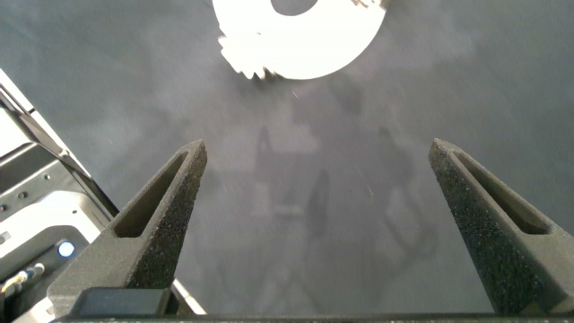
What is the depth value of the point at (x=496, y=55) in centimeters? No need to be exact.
About 22 cm
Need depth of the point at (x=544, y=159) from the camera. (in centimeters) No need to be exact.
About 23 cm
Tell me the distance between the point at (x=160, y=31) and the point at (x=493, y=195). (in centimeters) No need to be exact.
About 28 cm
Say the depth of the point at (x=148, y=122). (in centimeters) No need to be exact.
About 29 cm
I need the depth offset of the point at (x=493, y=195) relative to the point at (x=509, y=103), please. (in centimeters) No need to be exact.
About -13 cm
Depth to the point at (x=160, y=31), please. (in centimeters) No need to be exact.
About 27 cm
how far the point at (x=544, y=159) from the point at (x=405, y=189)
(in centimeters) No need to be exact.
About 11 cm
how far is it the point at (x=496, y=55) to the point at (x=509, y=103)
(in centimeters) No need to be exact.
About 4 cm
